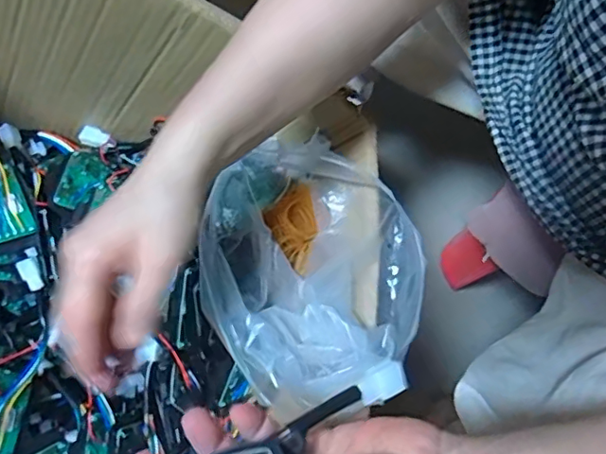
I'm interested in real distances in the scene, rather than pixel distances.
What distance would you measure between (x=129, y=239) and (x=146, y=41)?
238 millimetres

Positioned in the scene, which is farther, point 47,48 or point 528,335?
point 47,48

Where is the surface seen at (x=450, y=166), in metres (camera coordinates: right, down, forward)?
(0.233, -0.095, 0.851)

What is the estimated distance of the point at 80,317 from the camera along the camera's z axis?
292 millimetres

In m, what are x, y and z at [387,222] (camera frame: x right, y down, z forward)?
(0.072, -0.004, 0.456)

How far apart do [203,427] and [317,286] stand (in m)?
0.189

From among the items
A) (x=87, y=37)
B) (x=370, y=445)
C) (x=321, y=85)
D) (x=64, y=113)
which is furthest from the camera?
(x=64, y=113)

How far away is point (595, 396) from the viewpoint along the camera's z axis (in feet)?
1.070

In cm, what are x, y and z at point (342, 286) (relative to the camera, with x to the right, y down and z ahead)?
(3.1, 4.7, 42.9)

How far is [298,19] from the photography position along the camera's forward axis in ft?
1.118

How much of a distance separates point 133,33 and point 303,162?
18.8 cm

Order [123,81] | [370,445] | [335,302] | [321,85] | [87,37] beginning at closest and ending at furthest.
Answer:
[370,445], [321,85], [335,302], [87,37], [123,81]

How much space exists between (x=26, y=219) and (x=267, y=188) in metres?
0.239

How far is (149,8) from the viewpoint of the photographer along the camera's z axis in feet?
1.400

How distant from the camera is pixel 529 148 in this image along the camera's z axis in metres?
0.427

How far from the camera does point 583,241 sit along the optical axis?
386mm

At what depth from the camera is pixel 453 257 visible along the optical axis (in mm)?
805

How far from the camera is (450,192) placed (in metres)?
0.845

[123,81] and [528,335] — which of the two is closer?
[528,335]

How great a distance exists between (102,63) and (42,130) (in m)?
0.163

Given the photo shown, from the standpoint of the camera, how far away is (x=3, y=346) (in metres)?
0.523

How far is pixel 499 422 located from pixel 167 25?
0.386 metres

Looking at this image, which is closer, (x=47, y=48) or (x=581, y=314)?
(x=581, y=314)
